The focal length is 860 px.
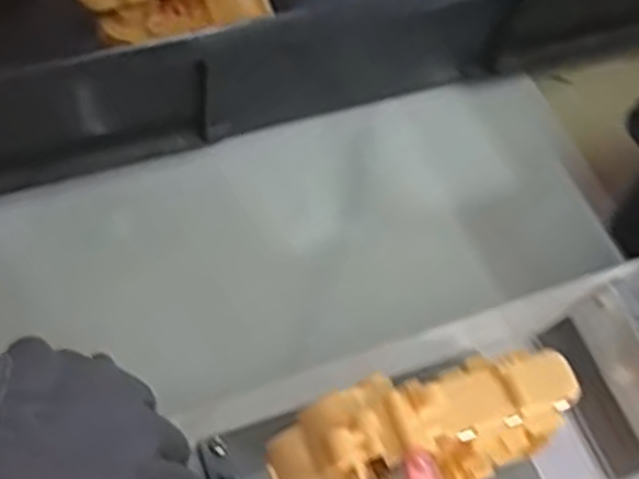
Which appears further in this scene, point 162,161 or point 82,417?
point 162,161

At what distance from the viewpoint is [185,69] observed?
1.315 feet

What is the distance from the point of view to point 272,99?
0.462 m

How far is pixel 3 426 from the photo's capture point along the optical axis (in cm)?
25.1

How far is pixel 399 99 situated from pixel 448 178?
2.30 inches

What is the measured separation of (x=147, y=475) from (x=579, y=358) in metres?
0.187

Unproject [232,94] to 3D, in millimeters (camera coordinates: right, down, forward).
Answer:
(-45, -75, 444)

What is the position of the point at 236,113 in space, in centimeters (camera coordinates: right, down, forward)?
(-4.5, -6.8, 46.3)

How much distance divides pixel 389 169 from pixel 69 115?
0.178m

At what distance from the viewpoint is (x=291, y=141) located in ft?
1.573

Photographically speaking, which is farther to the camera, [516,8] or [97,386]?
[516,8]

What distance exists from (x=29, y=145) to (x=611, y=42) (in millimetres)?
356

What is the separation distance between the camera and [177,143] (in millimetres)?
458

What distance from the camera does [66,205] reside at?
457mm

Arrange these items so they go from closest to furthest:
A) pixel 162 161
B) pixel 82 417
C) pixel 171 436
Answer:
1. pixel 82 417
2. pixel 171 436
3. pixel 162 161

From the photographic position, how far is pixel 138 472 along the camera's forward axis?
0.263 metres

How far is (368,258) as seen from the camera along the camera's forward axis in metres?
0.467

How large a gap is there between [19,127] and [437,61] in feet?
0.766

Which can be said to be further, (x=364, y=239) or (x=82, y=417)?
(x=364, y=239)

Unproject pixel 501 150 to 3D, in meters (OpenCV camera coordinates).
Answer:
(0.101, -0.050, 0.492)

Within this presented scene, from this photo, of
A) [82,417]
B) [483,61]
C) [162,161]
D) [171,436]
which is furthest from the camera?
[483,61]

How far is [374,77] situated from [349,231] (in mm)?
89

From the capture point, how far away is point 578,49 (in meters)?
0.541
